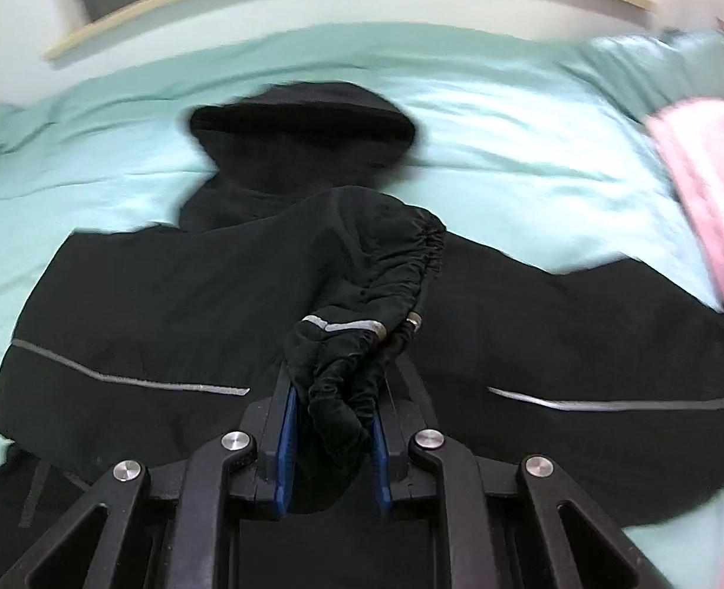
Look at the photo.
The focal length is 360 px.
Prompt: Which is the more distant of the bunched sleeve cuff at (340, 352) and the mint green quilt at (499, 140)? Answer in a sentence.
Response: I think the mint green quilt.

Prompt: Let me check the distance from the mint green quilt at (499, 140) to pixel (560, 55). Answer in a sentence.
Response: I get 0.29 m.

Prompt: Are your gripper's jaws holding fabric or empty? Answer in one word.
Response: Holding

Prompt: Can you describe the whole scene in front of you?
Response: My gripper is pinching a bunched-up part of a black garment with thin pale stripes. The garment is spread out over a pale mint-green bed covering. Something pink lies at the right edge, and a light-coloured wall is behind.

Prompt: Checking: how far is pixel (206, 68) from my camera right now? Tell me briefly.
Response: Estimated at 0.52 m.

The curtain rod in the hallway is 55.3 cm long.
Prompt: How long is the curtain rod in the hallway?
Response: 55.3 cm

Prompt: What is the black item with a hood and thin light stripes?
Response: A black hooded jacket

